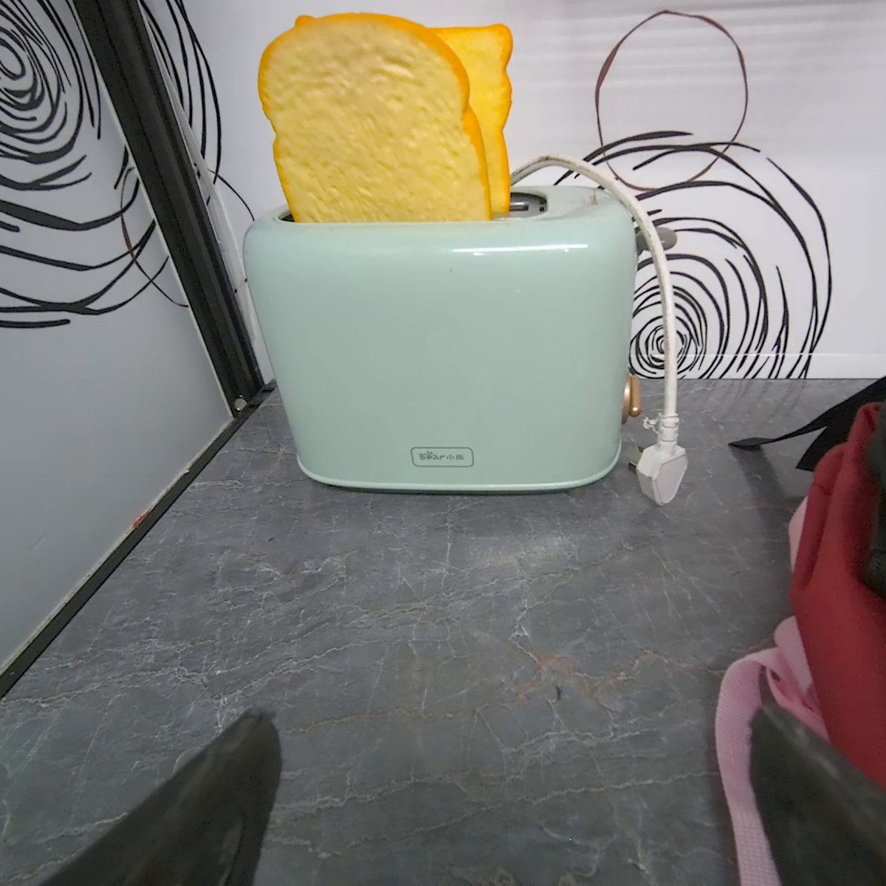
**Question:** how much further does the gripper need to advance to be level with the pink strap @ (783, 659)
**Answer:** 9.1 centimeters

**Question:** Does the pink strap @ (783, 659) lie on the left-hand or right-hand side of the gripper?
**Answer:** right

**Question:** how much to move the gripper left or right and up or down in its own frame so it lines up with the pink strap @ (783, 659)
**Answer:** 11.9 centimeters right / 8.6 centimeters down

